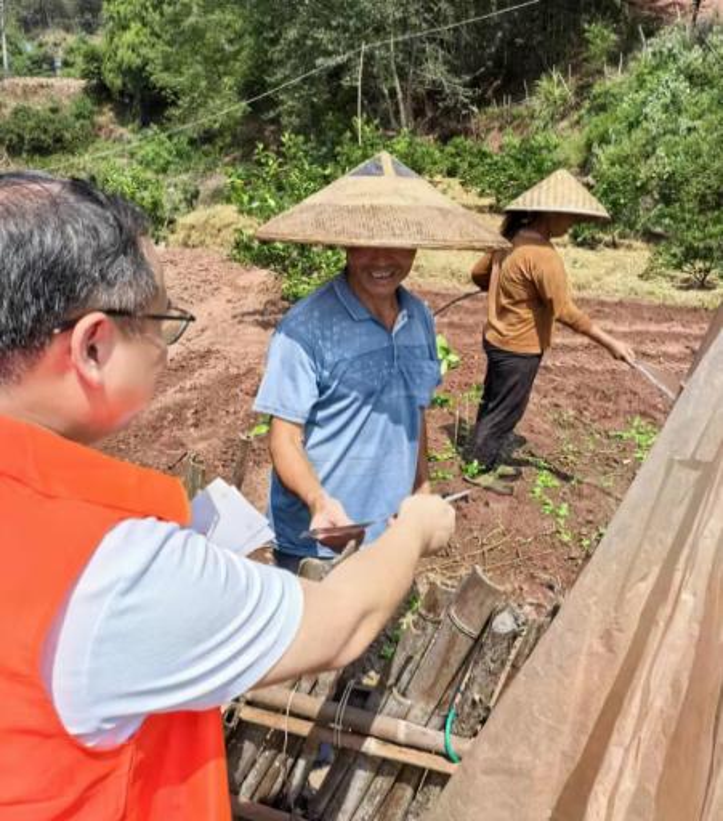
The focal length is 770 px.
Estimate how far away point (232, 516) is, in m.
1.44
